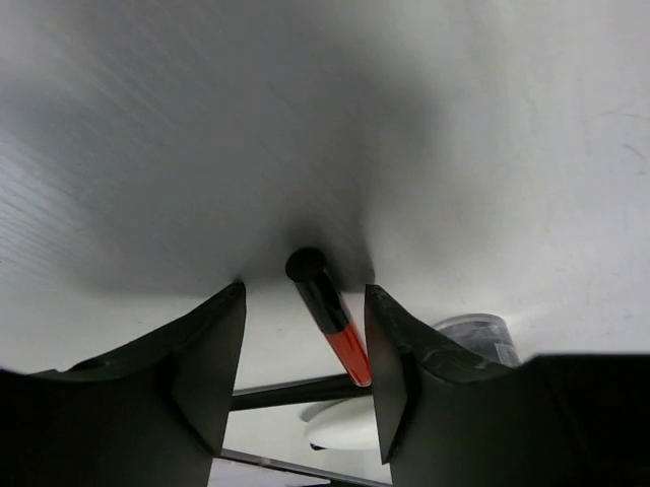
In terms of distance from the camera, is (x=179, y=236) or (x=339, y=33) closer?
(x=339, y=33)

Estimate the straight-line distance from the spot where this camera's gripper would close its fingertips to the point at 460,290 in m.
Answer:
0.063

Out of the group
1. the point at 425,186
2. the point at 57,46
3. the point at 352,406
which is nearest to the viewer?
the point at 57,46

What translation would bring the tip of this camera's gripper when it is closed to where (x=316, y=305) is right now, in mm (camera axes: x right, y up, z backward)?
(5, -4, 9)

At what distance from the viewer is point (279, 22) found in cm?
7.7

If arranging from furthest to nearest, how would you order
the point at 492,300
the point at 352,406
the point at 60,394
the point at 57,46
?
the point at 352,406 > the point at 492,300 > the point at 57,46 > the point at 60,394

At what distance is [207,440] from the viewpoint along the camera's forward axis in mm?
100

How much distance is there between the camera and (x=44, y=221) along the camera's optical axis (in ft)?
0.378

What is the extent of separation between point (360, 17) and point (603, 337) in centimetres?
20.5

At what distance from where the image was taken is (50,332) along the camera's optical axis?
166 mm

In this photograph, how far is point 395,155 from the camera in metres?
0.104

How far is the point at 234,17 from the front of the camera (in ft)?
0.248

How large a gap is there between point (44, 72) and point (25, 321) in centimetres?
11.7

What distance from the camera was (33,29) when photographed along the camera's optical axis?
0.075m

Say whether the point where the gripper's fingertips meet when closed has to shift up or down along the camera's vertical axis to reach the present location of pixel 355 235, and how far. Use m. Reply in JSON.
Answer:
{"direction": "up", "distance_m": 0.020}

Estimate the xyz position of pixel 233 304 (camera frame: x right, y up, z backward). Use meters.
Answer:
(-0.027, -0.018, -0.127)

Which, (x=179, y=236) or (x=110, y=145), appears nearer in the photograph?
(x=110, y=145)

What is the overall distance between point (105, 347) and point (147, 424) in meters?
0.132

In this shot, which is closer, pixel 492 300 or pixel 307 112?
pixel 307 112

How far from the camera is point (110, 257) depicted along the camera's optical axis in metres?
0.129

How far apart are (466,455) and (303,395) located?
18.1 cm

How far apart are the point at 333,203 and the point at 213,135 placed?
39 mm

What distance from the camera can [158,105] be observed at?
89 mm

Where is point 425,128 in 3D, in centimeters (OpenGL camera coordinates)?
(2.6, 2.9, -9.7)

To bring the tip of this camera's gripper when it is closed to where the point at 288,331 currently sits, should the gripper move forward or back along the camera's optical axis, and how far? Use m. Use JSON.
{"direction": "forward", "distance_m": 0.026}

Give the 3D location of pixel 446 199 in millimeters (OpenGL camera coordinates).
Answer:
(38, 14, -117)

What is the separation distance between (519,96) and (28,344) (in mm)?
207
